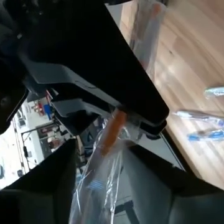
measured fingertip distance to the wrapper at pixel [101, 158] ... 0.8 centimetres.
